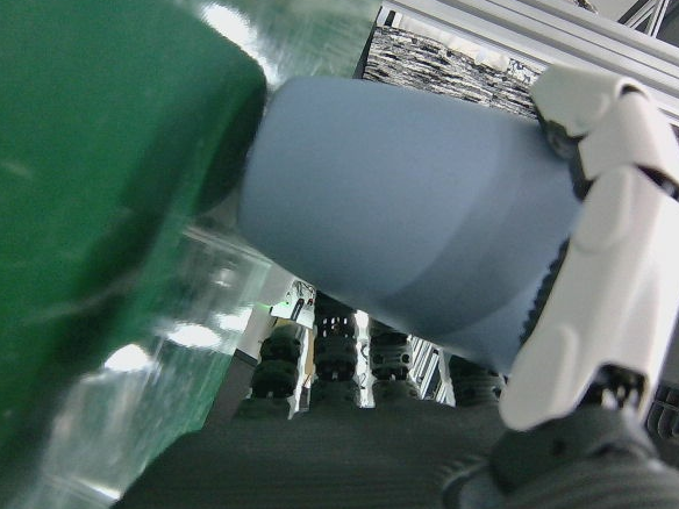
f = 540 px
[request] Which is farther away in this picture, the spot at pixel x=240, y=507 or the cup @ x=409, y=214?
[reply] The cup @ x=409, y=214 is further.
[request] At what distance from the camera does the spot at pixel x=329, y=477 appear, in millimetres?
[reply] Roughly 109 mm.
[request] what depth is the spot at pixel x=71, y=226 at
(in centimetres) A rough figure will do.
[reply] About 12 cm.
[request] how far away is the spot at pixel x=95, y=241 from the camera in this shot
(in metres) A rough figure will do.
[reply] That's 0.13 m.
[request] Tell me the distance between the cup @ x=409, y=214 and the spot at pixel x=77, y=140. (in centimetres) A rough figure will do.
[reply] Roughly 12 cm.
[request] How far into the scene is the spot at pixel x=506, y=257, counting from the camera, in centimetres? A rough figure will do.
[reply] 20 cm from the camera.
